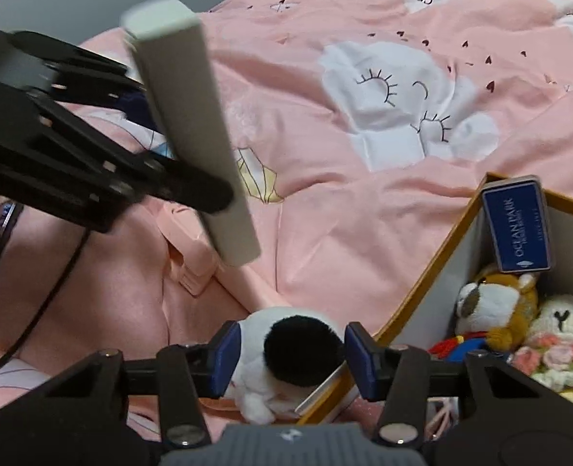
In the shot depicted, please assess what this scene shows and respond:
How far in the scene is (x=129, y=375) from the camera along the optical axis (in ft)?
0.282

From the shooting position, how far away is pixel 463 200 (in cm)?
28.8

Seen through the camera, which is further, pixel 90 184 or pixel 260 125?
pixel 260 125

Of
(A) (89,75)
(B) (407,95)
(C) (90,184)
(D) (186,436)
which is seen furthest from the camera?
(B) (407,95)

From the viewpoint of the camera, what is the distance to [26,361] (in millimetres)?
183

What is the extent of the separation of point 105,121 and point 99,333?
0.221 meters

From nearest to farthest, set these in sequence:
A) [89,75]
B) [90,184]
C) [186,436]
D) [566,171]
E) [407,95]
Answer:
1. [186,436]
2. [90,184]
3. [89,75]
4. [566,171]
5. [407,95]

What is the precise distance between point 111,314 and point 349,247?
189mm

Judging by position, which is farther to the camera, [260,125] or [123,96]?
[260,125]

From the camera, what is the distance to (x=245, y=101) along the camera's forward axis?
420 mm

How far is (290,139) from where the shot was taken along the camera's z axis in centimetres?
36.5

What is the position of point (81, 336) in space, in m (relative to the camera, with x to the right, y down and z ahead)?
(-0.135, 0.067, 0.206)

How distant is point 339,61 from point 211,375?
39.1cm

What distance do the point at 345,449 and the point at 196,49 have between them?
0.421ft

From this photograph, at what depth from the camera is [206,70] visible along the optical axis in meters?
0.126

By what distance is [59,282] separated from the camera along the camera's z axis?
0.214 m

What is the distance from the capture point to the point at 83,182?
0.107 meters

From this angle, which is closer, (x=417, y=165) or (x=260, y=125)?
(x=417, y=165)

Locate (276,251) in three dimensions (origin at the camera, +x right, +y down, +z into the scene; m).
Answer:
(-0.009, 0.016, 0.318)

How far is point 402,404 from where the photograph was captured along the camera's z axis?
2.64 inches

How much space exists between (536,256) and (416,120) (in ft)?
0.756

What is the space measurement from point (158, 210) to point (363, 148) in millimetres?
215

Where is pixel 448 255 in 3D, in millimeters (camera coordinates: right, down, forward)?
(93, 12, 194)
